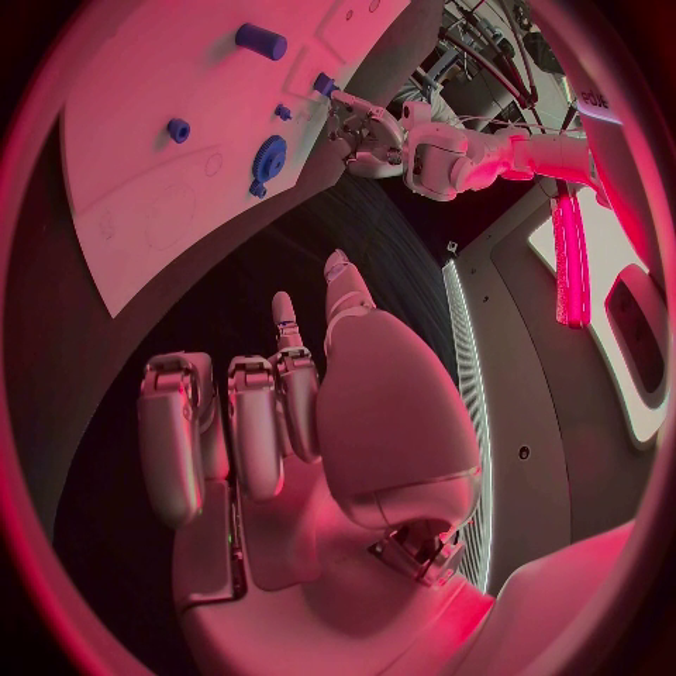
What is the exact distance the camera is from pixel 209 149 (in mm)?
124

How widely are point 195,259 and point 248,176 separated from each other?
5.37 inches

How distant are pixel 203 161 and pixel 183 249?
9.7 cm

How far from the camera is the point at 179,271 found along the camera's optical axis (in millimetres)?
221

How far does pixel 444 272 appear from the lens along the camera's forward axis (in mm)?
2681

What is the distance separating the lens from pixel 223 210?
8.36 inches

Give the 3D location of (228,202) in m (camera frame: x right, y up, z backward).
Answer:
(-0.142, 0.148, -0.211)

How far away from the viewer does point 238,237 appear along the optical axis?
332 millimetres

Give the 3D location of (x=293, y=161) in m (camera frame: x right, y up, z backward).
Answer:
(-0.073, 0.260, -0.288)

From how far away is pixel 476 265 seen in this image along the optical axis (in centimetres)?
222.8

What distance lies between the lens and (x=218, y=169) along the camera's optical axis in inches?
6.11

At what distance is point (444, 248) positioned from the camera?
2580mm

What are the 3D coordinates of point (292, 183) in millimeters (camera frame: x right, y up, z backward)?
(-89, 268, -357)

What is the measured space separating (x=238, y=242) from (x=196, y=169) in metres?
0.216

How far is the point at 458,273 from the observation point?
2459mm
